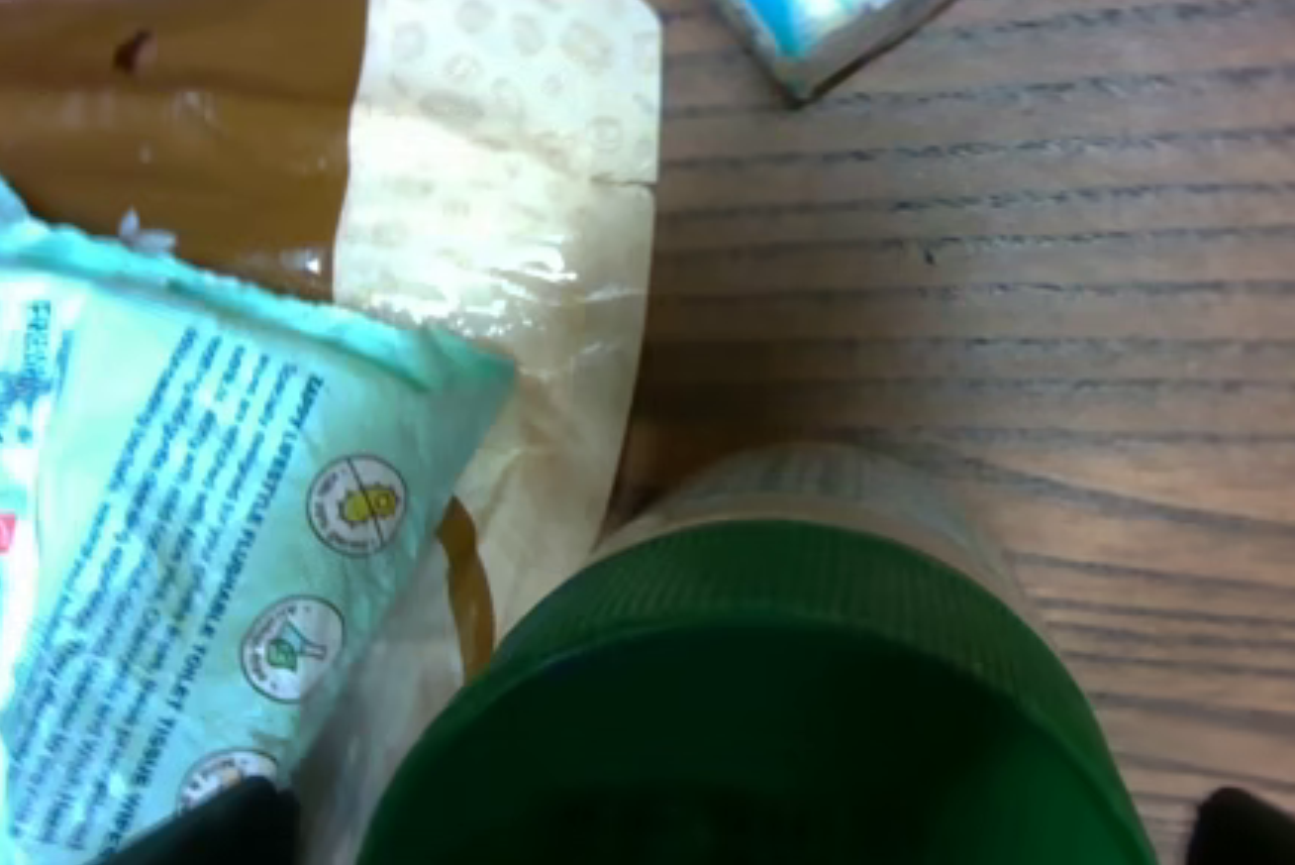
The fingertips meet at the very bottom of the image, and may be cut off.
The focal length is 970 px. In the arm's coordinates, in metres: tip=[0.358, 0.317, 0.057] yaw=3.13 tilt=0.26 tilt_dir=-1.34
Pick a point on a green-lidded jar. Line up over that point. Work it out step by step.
Green-lidded jar: pixel (758, 807)
Where the gripper would land: (764, 834)
Gap right in the picture ≈ 0.001 m
Gap up in the picture ≈ 0.014 m
Picture right, in the arm's axes = (cos(yaw), sin(yaw)) = (cos(3.13), sin(3.13)) = (-1.000, 0.012)
Picture up, in the arm's axes = (-sin(yaw), cos(yaw)) = (-0.012, -1.000)
Move = gap right × picture right + gap up × picture up = 0.001 × (-1.000, 0.012) + 0.014 × (-0.012, -1.000) = (-0.001, -0.014) m
Target = tip + move = (0.358, 0.317) + (-0.001, -0.014) = (0.357, 0.303) m
Distance to move = √((-0.001)² + (-0.014)²) = 0.014 m
Already lined up (within 0.02 m)? 0.014 < 0.02, so yes
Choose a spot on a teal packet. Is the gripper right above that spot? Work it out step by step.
Teal packet: pixel (224, 429)
Where the gripper would land: (764, 834)
Gap right in the picture ≈ -0.068 m
Gap up in the picture ≈ 0.036 m
Picture right, in the arm's axes = (cos(yaw), sin(yaw)) = (cos(3.13), sin(3.13)) = (-1.000, 0.012)
Picture up, in the arm's axes = (-sin(yaw), cos(yaw)) = (-0.012, -1.000)
Move = gap right × picture right + gap up × picture up = -0.068 × (-1.000, 0.012) + 0.036 × (-0.012, -1.000) = (0.068, -0.037) m
Target = tip + move = (0.358, 0.317) + (0.068, -0.037) = (0.426, 0.280) m
Distance to move = √(0.068² + (-0.037)²) = 0.077 m
Lined up (within 0.02 m)? 0.077 ≥ 0.02, so no
